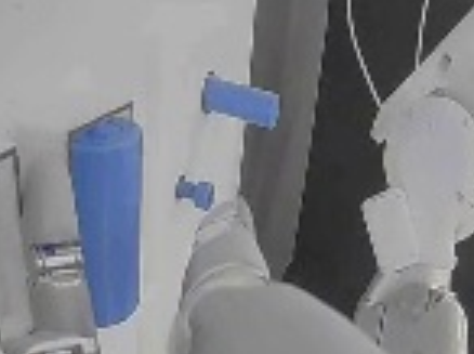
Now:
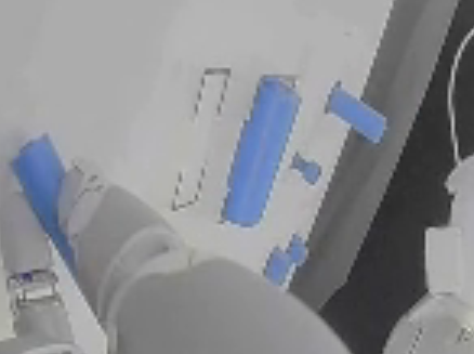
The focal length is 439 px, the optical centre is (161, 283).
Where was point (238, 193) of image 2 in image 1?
[97, 289]
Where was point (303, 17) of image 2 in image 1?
[136, 20]
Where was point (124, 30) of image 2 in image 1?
out of view
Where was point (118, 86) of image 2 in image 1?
out of view
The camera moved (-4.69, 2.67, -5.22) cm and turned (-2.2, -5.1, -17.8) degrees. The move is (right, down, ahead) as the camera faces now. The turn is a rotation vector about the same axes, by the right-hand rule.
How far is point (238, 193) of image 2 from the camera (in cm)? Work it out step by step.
Same point in image 1: (97, 289)
Lens distortion: too large to triangulate
Depth ≈ 21.7 cm
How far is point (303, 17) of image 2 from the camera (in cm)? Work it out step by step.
Same point in image 1: (136, 20)
Lens distortion: too large to triangulate
Depth ≈ 22.6 cm
